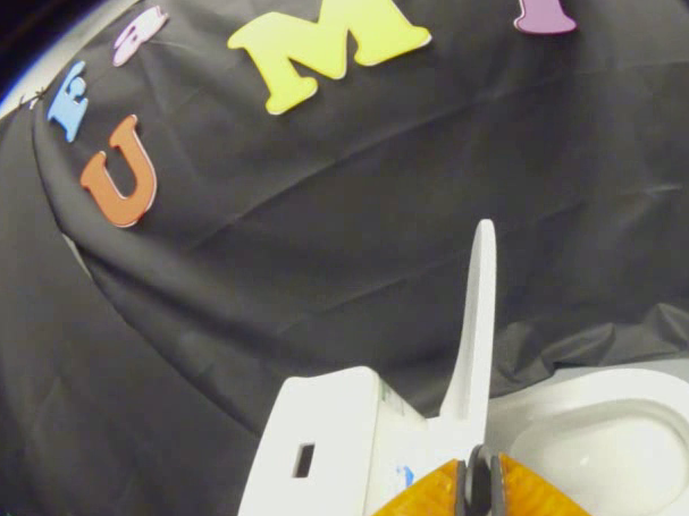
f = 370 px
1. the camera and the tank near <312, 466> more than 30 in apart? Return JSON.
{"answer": false}
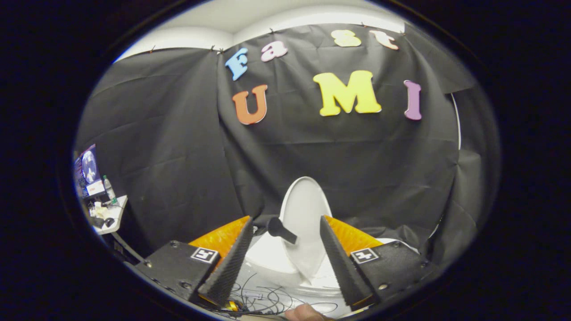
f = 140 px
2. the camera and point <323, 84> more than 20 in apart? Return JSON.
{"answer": true}
